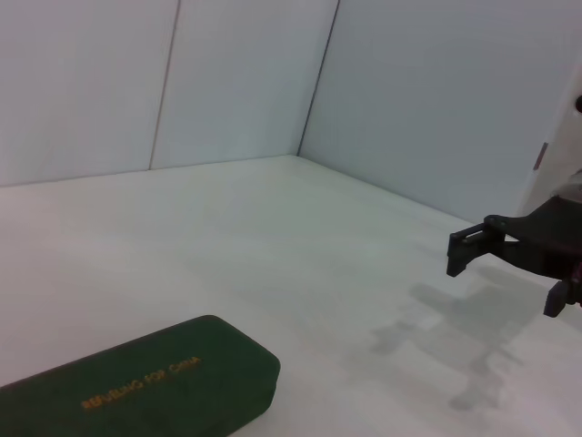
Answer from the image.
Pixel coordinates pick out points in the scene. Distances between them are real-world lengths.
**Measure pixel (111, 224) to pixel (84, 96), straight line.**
Approx. 5.6 in.

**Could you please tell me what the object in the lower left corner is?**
A dark green case with lettering

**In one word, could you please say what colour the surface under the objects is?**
White

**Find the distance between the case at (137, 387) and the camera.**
Approx. 11.5 in.

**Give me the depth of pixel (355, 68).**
Approx. 36.9 in.

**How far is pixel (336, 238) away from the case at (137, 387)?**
Approx. 15.5 in.

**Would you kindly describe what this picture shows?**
A dark green case with the words "REFUELING FOR CHINA" lies on a white table in front of pale panels, with part of a black gripper reaching in from the right.

